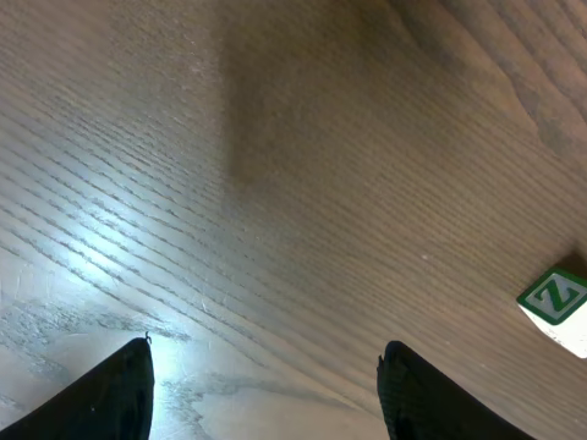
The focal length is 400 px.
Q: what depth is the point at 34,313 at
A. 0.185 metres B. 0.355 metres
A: A. 0.185 metres
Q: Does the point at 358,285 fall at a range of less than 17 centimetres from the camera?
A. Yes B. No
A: B. No
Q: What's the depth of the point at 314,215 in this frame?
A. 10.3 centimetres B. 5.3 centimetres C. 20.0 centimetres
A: C. 20.0 centimetres
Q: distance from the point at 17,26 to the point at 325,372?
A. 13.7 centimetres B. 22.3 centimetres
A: B. 22.3 centimetres
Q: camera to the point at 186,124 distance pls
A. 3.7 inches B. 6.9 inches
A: B. 6.9 inches
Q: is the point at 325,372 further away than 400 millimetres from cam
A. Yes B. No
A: B. No
